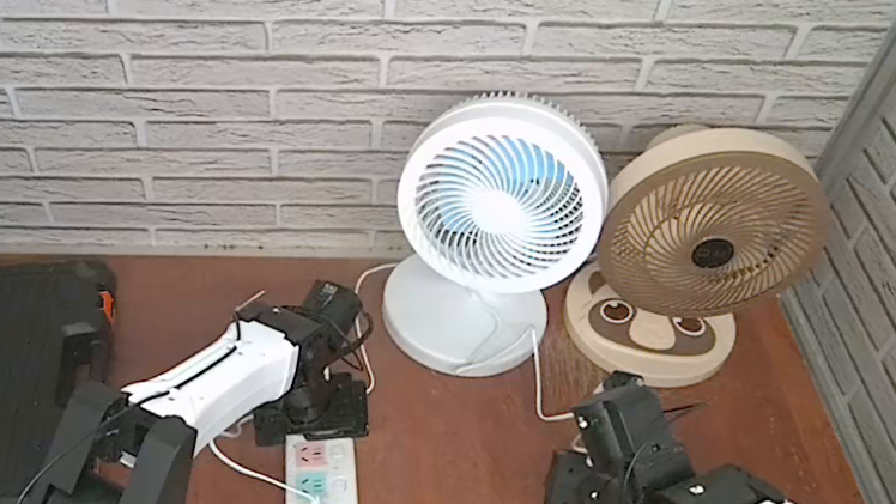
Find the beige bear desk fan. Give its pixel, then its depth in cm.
(702, 230), 92.3 cm
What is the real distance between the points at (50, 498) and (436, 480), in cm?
52.8
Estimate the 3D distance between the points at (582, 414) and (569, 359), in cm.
43.3
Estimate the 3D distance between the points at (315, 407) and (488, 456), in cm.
25.8
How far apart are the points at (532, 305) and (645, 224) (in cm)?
23.9
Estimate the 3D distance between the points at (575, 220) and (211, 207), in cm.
52.3
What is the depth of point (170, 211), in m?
1.214
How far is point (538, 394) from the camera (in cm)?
106.1
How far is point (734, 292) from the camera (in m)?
0.991
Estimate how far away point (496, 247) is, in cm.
94.9
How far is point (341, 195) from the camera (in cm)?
119.0
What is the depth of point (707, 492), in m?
0.617
